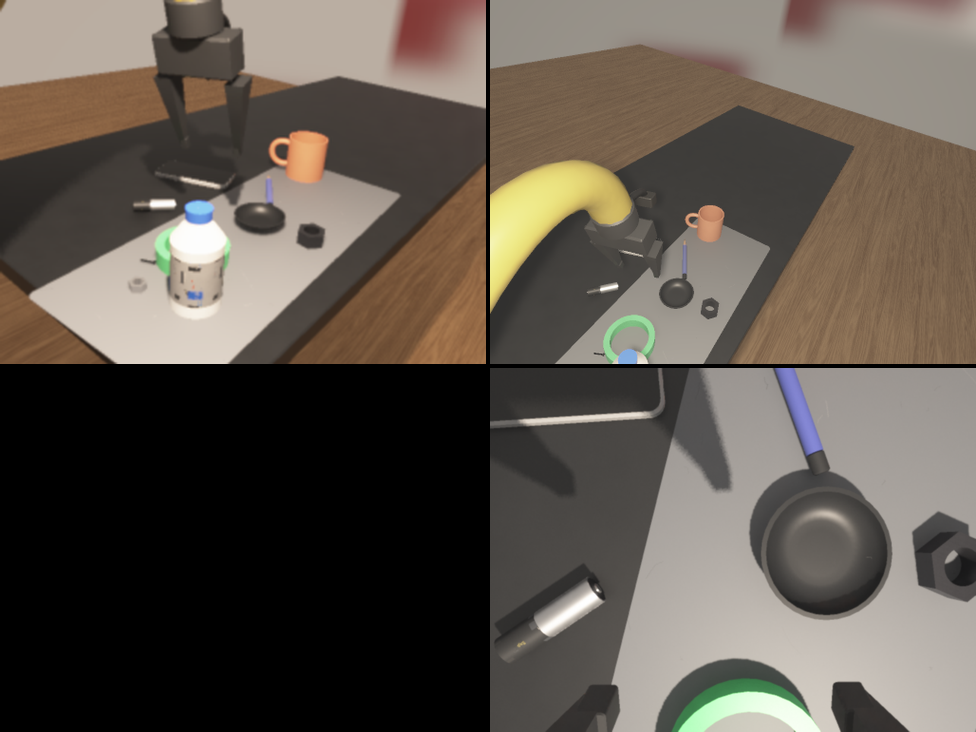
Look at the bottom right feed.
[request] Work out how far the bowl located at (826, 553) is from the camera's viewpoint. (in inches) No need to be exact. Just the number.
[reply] 10
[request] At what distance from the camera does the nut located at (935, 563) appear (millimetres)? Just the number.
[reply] 251
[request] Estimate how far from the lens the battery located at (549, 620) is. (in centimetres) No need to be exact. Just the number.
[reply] 24
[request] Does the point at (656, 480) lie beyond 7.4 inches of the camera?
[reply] Yep.
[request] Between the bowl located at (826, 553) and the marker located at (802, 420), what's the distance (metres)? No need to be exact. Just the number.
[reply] 0.08
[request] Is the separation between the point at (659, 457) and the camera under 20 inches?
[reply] Yep.
